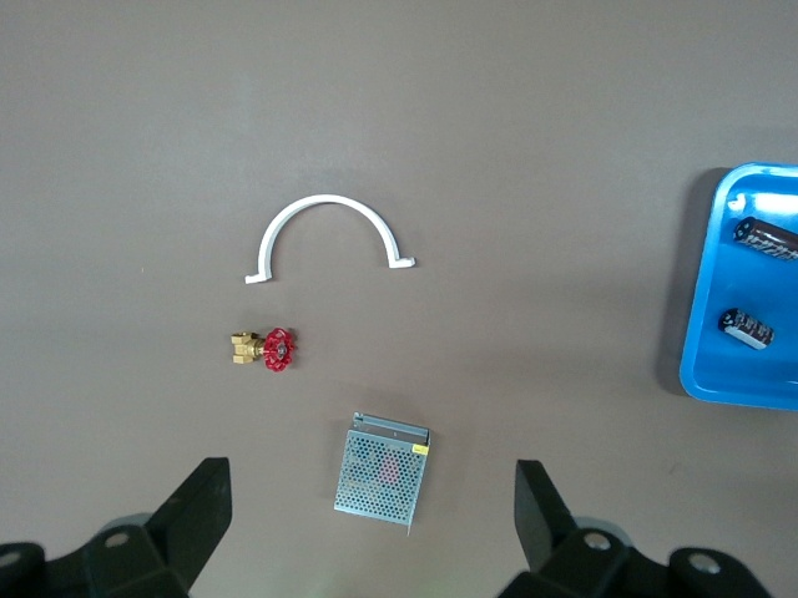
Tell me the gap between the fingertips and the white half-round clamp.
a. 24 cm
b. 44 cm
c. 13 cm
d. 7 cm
b
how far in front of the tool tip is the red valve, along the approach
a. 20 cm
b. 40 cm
b
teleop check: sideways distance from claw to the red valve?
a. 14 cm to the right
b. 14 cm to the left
b
